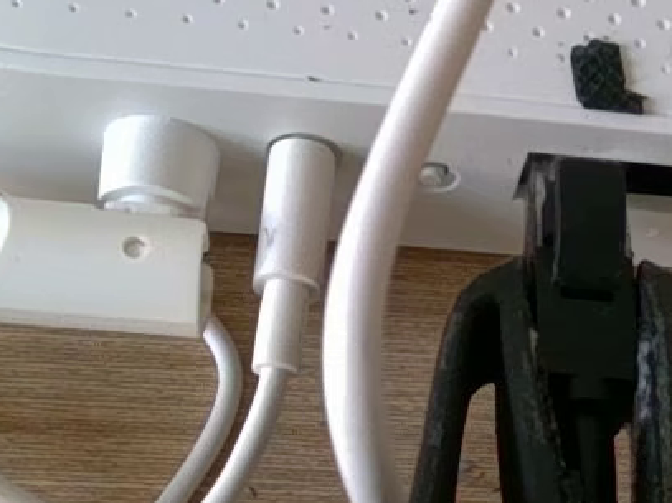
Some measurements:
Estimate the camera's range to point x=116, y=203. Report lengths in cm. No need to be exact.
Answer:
Approx. 14 centimeters
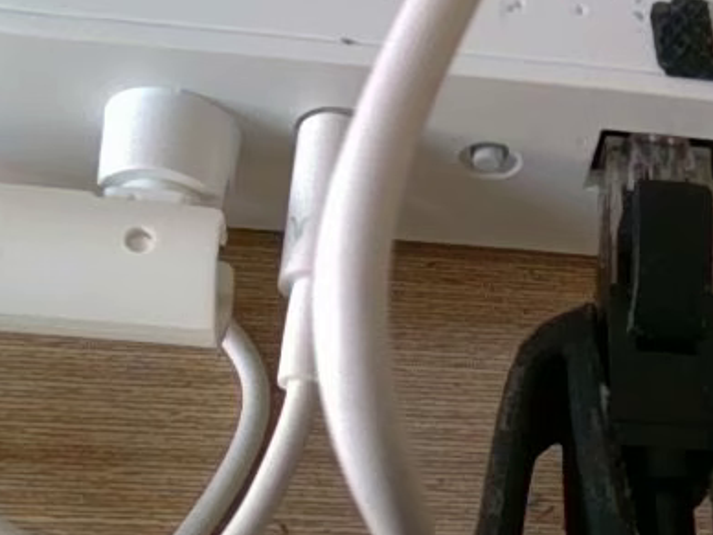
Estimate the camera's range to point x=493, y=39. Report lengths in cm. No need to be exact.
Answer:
Approx. 13 centimeters
